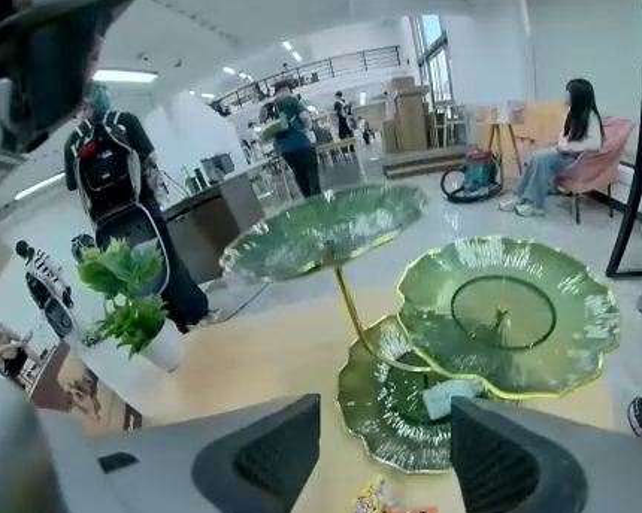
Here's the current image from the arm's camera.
- the spot at (x=526, y=175) depth (from camera): 1.29 m
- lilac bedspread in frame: no
- real distance the spot at (x=509, y=112) to the spot at (x=196, y=184): 2.92 m
